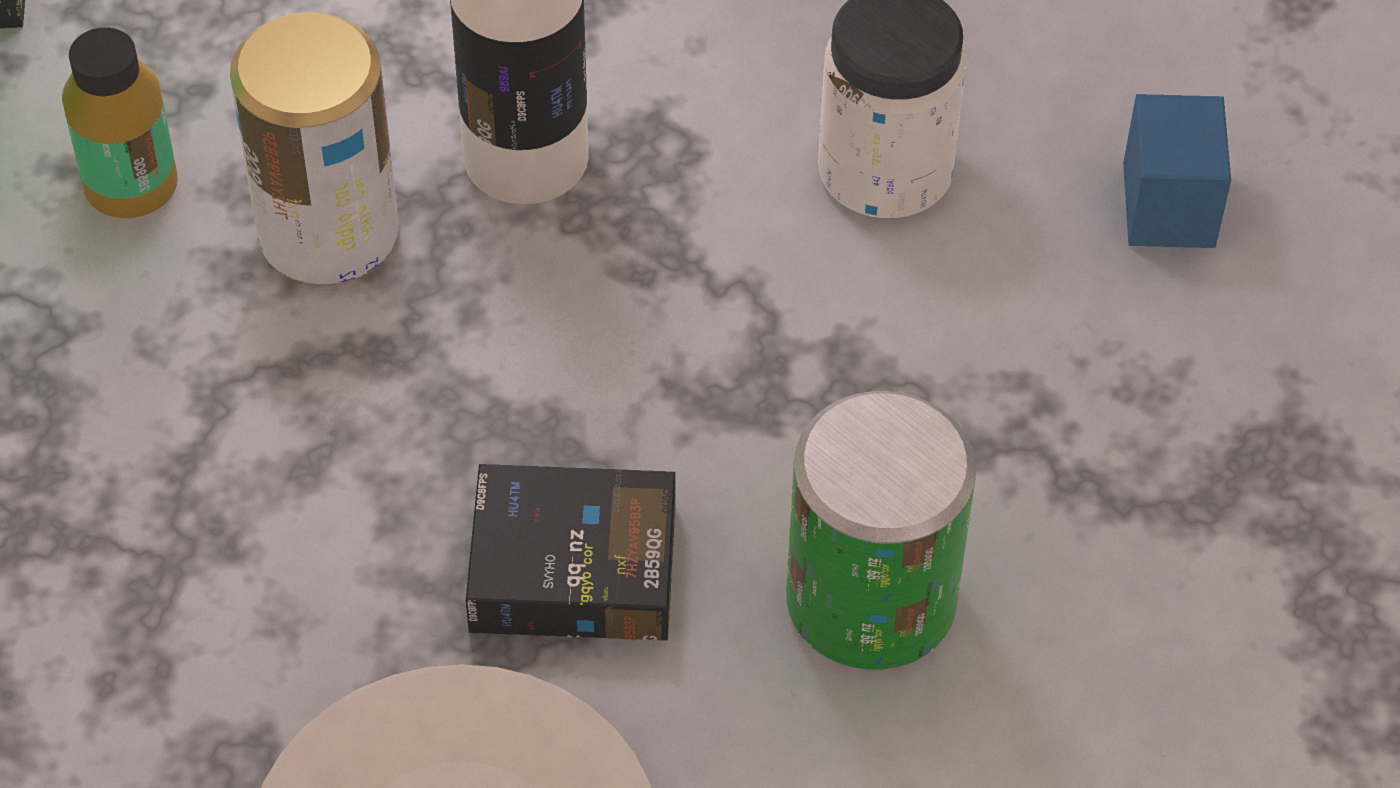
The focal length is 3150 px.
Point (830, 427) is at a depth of 1.3 m.
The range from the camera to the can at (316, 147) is 1.4 m.
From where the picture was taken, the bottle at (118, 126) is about 1.4 m away.
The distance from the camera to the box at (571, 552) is 1.3 m.
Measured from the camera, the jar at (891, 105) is 1.4 m away.
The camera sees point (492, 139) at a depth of 1.5 m.
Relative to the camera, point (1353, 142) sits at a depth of 1.5 m.
